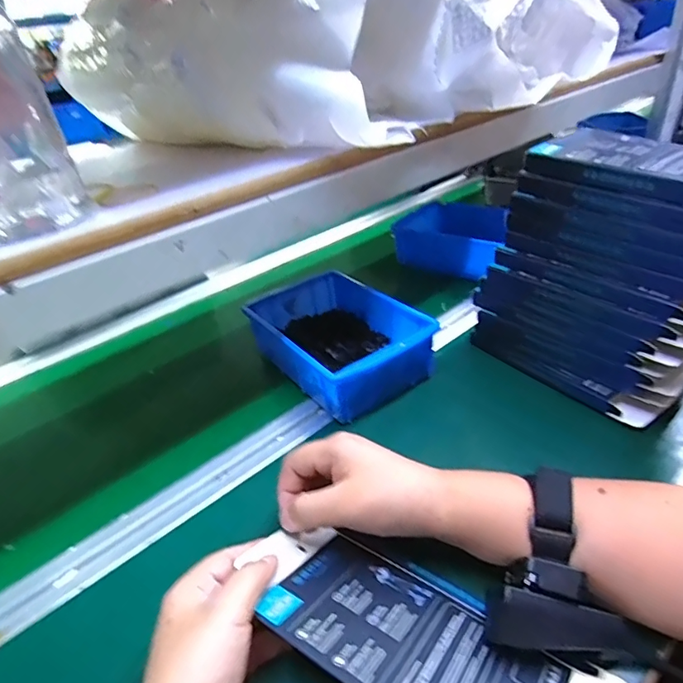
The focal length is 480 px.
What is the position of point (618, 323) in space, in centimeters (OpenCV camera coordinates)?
(23.5, -1.5, 41.1)

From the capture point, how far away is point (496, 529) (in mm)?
301

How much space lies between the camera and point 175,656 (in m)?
0.241

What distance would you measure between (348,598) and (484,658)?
3.27 inches

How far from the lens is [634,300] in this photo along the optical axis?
399 millimetres

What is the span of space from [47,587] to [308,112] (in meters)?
0.416

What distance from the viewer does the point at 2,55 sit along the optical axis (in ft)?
0.937

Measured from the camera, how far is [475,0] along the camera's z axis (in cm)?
39.9

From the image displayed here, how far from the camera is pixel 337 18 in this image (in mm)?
356

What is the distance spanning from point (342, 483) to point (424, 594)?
0.087m

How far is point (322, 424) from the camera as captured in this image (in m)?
0.479

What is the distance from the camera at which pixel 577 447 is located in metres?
0.451

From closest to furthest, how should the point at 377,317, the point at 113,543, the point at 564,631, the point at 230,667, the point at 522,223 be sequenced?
the point at 230,667, the point at 564,631, the point at 113,543, the point at 522,223, the point at 377,317

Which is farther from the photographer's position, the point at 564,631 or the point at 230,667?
the point at 564,631

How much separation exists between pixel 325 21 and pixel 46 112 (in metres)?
0.206

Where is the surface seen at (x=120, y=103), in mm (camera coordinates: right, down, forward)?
(-221, -237, 484)

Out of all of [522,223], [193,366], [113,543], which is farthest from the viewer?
[193,366]

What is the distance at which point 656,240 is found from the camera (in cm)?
37.4

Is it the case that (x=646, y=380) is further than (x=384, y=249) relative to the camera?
No

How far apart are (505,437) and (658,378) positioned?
144mm

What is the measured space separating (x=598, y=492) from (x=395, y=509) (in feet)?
0.417

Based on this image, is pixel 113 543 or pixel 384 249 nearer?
pixel 113 543

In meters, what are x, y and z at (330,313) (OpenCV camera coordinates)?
(-0.014, -0.035, 0.609)
